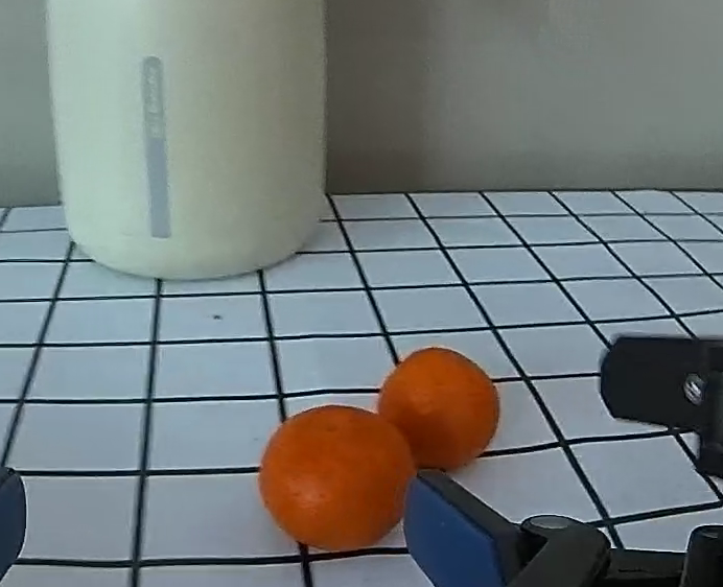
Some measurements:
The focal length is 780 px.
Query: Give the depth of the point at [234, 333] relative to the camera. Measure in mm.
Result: 315
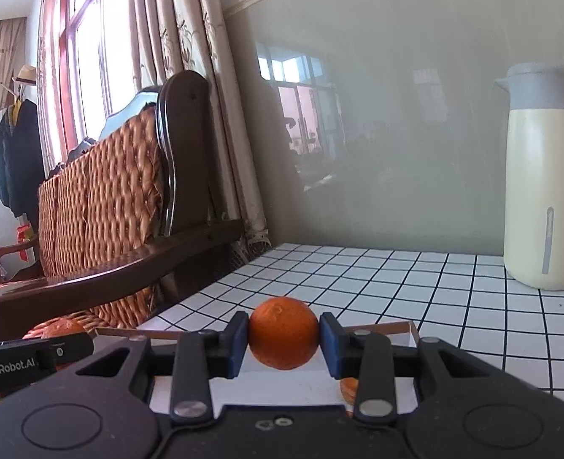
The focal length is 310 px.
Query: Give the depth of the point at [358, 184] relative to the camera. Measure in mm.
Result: 552
